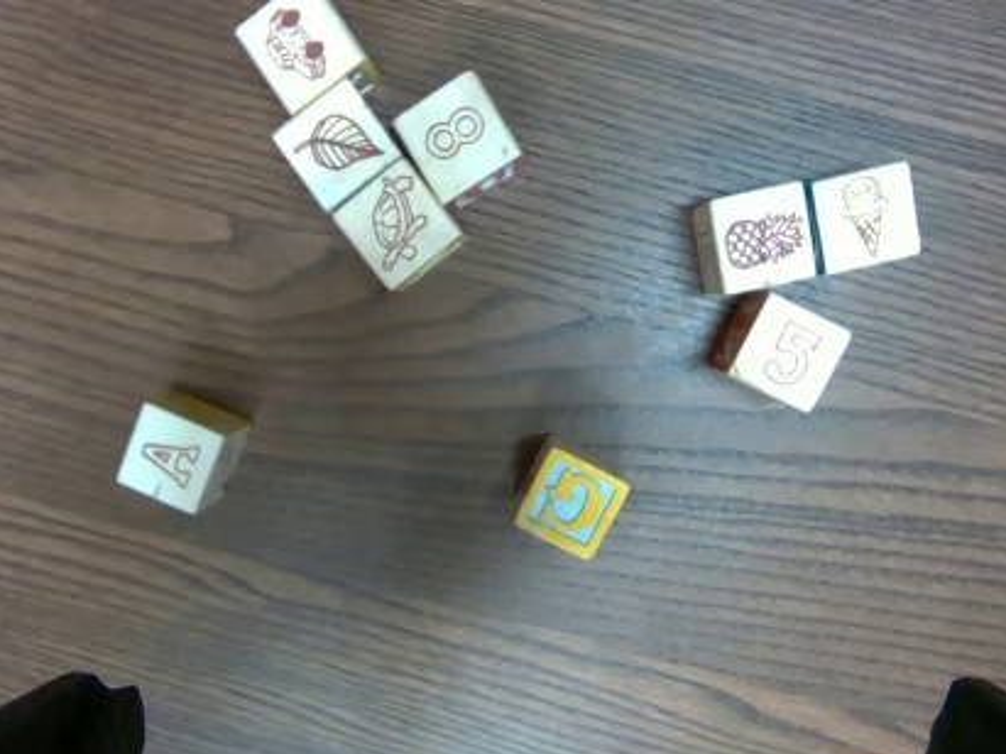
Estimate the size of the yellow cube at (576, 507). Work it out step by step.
Physical size ~ 3.1 cm
Endpoints: (526, 482), (609, 524)
Apparent size = sqrt((609 - 526)**2 + (524 - 482)**2) = 93 px
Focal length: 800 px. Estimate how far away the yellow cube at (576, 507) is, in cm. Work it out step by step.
Depth = focal length * physical size / apparent size = 800 * 3.1 / 93 = 26.7 cm
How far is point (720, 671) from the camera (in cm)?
30.7
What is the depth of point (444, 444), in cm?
29.4
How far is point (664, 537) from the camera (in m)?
0.298
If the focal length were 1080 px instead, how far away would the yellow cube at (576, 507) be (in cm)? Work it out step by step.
Depth = focal length * physical size / apparent size = 1080 * 3.1 / 93 = 36.0 cm
